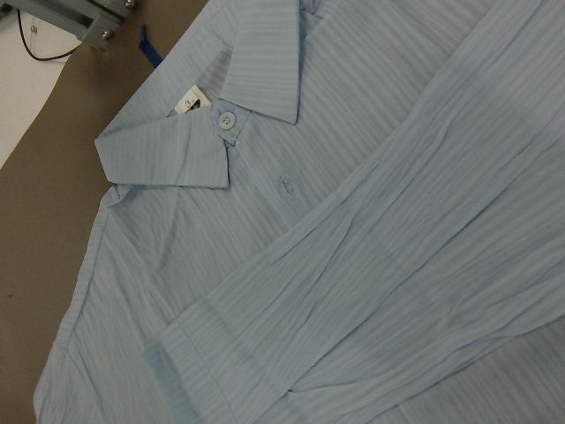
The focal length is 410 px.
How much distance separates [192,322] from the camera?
0.978 ft

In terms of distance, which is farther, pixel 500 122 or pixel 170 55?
pixel 170 55

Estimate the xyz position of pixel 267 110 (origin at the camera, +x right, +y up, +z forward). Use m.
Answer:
(-0.011, 0.067, 0.275)

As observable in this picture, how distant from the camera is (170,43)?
0.32 m

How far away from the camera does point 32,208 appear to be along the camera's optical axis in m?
0.40

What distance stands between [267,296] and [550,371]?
0.522 ft

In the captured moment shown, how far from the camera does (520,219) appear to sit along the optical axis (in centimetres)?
20.4

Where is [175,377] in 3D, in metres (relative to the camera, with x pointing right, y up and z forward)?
(-0.080, -0.124, 0.303)

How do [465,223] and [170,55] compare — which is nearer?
[465,223]

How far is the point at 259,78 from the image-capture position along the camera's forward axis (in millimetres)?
278

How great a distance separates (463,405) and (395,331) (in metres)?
0.05

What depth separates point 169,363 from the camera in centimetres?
30.6

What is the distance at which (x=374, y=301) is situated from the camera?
23.6cm

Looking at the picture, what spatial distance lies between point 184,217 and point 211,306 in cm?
6.9

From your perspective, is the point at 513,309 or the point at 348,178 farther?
the point at 348,178

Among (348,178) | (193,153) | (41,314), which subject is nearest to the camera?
(348,178)

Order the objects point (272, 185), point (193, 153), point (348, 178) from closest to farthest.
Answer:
point (348, 178)
point (272, 185)
point (193, 153)

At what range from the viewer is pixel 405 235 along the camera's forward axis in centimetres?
23.0

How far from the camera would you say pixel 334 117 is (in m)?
0.25

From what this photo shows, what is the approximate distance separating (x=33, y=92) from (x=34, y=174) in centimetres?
25.6

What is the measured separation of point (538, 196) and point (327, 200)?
0.11 m

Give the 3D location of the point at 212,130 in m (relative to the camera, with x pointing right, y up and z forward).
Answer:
(-0.052, 0.058, 0.296)

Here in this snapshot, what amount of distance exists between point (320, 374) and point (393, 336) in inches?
2.07
